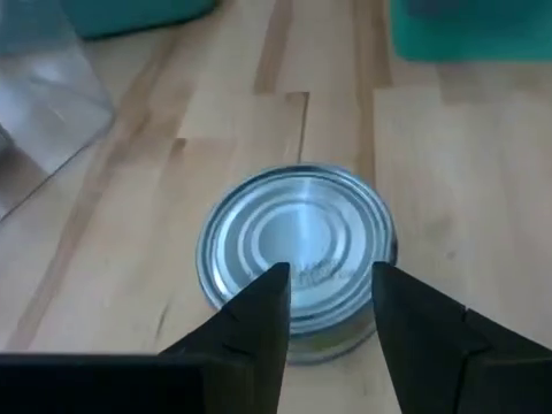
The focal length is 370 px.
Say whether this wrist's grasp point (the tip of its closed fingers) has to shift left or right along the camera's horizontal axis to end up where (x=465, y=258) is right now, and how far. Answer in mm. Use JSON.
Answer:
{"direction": "right", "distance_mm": 72}

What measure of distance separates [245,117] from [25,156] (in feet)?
0.516

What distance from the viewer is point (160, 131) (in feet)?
0.864

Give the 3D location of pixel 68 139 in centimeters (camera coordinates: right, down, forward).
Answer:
(-14.8, -4.8, 27.5)

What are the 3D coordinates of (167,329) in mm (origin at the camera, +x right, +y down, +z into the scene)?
(-50, 56, 174)

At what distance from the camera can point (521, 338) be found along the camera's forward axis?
61 mm

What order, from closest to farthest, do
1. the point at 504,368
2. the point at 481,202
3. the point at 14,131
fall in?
the point at 504,368 → the point at 481,202 → the point at 14,131

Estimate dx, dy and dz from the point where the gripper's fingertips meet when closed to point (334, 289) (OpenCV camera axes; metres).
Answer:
(0.005, 0.010, 0.027)

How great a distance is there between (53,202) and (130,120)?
79mm

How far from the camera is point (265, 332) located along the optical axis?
0.066 m

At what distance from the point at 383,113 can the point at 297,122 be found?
0.056 metres

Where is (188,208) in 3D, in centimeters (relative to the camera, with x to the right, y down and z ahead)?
(-5.0, 0.1, 21.6)

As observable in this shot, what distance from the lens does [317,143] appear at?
0.230 metres

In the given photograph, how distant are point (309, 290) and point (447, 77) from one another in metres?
0.192

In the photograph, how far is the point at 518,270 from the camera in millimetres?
160

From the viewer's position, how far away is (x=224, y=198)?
0.561 ft

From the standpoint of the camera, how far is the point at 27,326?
0.188 metres

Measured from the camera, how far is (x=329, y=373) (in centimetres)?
15.0

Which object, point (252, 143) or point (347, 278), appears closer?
point (347, 278)

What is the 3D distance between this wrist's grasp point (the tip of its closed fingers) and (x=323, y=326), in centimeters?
3.1

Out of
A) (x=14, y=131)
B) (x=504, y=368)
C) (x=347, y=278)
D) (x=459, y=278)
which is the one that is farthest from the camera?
(x=14, y=131)

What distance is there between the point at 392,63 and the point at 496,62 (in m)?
0.070

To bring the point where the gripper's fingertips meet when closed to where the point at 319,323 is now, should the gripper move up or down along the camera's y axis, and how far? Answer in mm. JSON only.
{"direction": "down", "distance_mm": 21}

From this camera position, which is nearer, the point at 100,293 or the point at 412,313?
the point at 412,313

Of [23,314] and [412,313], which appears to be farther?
[23,314]

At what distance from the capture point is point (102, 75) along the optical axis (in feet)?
1.055

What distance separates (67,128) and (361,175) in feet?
0.720
